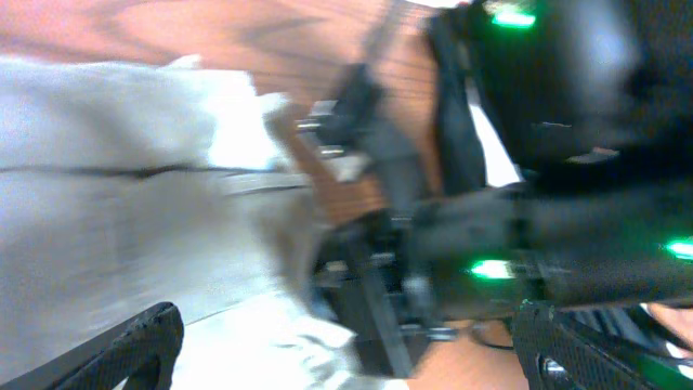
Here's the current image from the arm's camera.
Estimate the left/right move needed to align the gripper with the cloth located at x=131, y=234. Round it. Tell me briefly. Maybe 13 centimetres to the left.
Along the gripper's forward direction, how far do the fingertips have left to the cloth located at x=131, y=234? Round it. Tell me briefly. Roughly 10 centimetres ahead of the tips.
